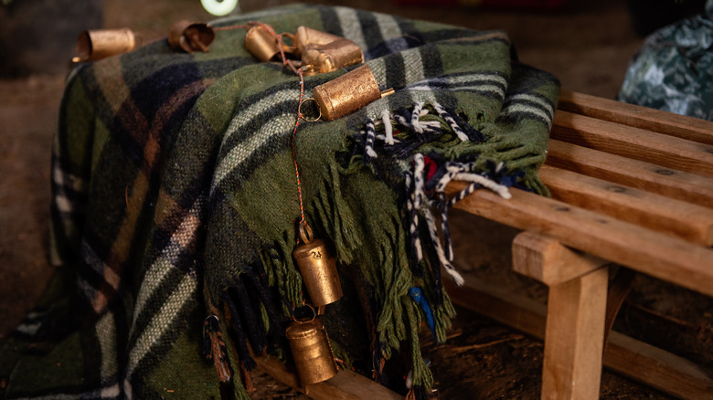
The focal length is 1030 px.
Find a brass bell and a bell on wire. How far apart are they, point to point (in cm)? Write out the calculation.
Brass bell: pixel (317, 268), depth ≈ 110.8 cm
Bell on wire: pixel (347, 93), depth ≈ 113.1 cm
Offset across the image ≈ 19.4 cm
Depth offset = 113.1 - 110.8 = 2.3 cm
Straight-line distance = √(offset across the image² + depth offset²) = √(19.4² + 2.3²) = 19.5 cm
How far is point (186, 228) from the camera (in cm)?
117.6
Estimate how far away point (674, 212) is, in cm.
95.8
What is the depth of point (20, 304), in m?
1.52
